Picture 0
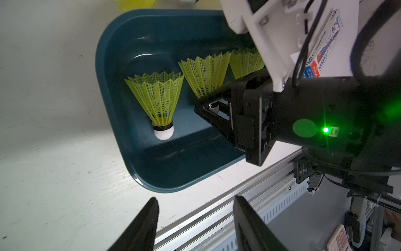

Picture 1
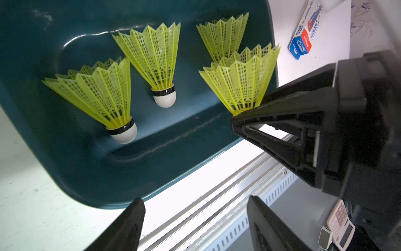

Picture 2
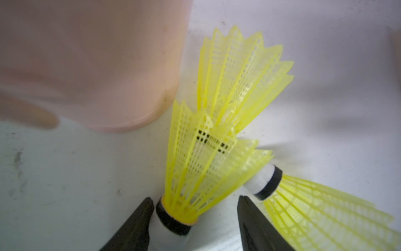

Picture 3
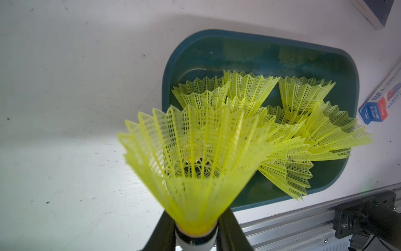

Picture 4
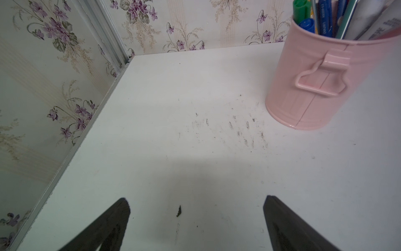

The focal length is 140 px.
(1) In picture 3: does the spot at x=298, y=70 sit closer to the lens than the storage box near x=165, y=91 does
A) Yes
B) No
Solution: B
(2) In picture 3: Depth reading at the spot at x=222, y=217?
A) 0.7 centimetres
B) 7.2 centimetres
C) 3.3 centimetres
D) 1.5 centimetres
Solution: B
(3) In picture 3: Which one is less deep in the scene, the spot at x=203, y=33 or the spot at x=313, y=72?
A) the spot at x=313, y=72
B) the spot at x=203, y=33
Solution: B
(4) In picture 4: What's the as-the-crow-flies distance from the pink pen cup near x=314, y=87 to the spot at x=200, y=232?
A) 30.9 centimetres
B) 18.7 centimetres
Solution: B
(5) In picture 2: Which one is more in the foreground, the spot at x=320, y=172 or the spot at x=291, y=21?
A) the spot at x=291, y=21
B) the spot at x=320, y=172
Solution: B
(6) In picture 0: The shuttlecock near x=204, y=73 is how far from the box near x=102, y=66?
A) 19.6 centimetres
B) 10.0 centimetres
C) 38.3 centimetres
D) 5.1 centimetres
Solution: B
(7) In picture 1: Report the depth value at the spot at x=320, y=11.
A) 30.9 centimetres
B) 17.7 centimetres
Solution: A
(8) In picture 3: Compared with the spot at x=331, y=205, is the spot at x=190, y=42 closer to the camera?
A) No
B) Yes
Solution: B
